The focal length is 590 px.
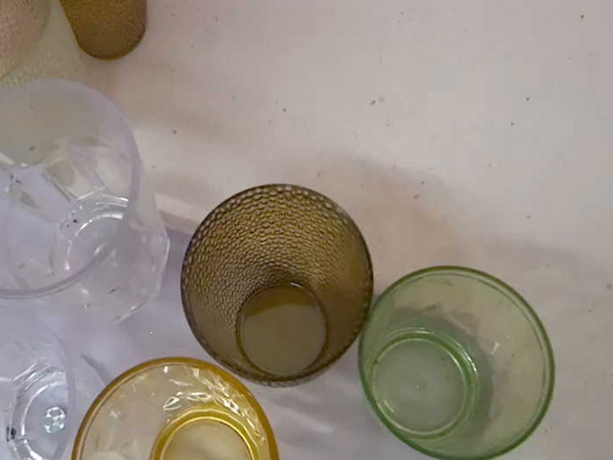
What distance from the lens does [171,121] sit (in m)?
0.375

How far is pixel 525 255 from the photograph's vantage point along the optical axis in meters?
0.347

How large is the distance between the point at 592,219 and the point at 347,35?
0.175m

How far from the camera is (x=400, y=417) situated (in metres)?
0.309

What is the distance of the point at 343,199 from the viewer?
358 mm

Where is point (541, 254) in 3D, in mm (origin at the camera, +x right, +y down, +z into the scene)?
(122, 14, 347)

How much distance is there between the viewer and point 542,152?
0.369m

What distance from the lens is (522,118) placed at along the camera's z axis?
376mm

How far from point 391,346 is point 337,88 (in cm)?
15.6

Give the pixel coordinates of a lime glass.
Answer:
[455,364]

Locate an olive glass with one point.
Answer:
(274, 283)

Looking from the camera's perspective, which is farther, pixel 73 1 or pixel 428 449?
pixel 73 1

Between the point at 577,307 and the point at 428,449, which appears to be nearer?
the point at 428,449

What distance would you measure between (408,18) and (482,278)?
0.204m

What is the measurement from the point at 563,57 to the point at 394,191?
0.127m

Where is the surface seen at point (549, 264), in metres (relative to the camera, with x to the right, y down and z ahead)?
(0.126, 0.019, 0.345)

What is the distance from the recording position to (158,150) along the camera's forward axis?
368 millimetres

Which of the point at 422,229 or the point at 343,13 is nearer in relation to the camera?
the point at 422,229

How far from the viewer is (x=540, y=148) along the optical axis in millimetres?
369
